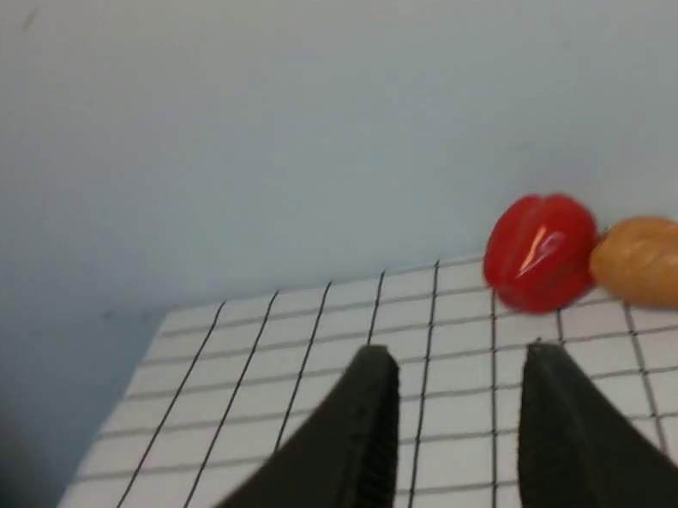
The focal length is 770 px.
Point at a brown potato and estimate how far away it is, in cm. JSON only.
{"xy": [658, 262], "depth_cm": 49.5}
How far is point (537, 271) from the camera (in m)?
0.53
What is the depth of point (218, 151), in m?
0.60
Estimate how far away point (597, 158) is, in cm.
60.8
